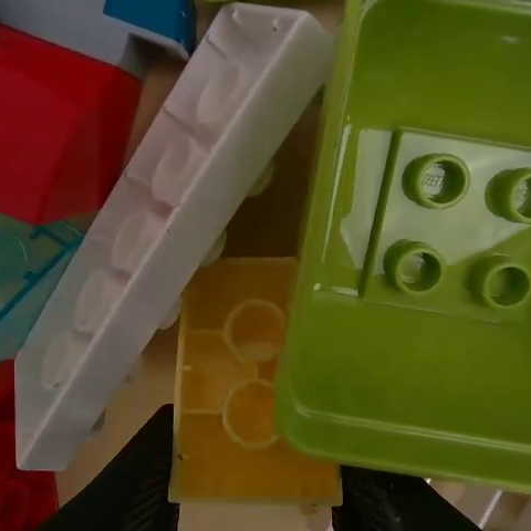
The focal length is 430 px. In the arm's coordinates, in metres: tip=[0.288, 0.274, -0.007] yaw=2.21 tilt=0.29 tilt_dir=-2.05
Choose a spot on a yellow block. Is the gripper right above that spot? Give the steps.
Yellow block: at (235, 476)
Spot straight below the gripper: (256, 426)
Gap right in the picture ≈ -0.001 m
Gap up in the picture ≈ 0.000 m
Picture right, in the arm's axes = (cos(yaw), sin(yaw)) = (cos(2.21), sin(2.21)) = (-0.597, 0.803)
Picture up, in the arm's axes = (-sin(yaw), cos(yaw)) = (-0.803, -0.597)
Move = gap right * picture right + gap up * picture up = -0.001 * (-0.597, 0.803) + 0.000 * (-0.803, -0.597) = (0.001, -0.001) m
Goal = tip + move = (0.288, 0.274) + (0.001, -0.001) = (0.289, 0.273) m
Distance to move = sqrt(0.001^2 + (-0.001)^2) = 0.001 m
Lined up (within 0.02 m)? 0.001 < 0.02, so yes
